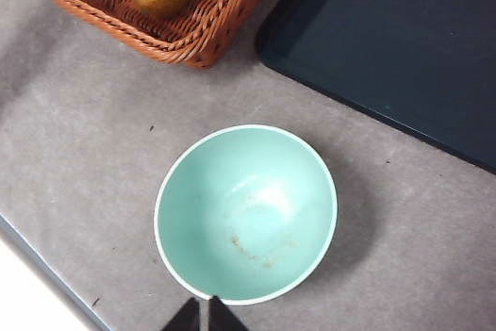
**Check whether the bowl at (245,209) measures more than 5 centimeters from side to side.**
Yes.

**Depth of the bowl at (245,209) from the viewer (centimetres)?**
It's about 32.8 centimeters away.

